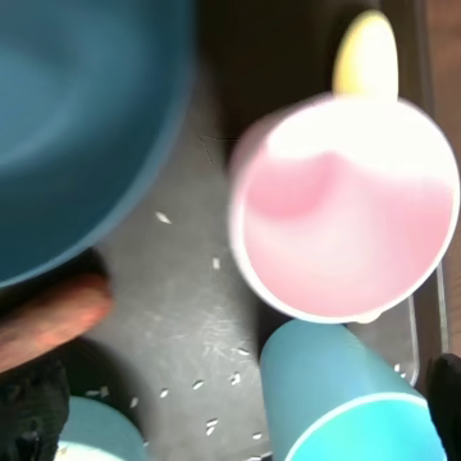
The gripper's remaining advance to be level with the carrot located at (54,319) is 7.9 centimeters.
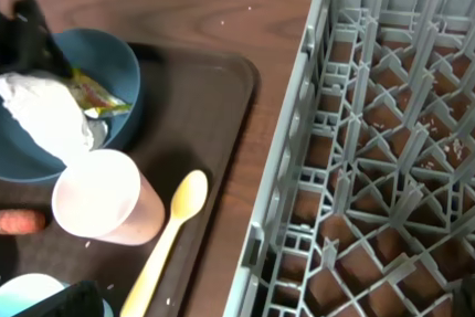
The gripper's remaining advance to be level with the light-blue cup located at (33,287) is 14.0 centimeters.
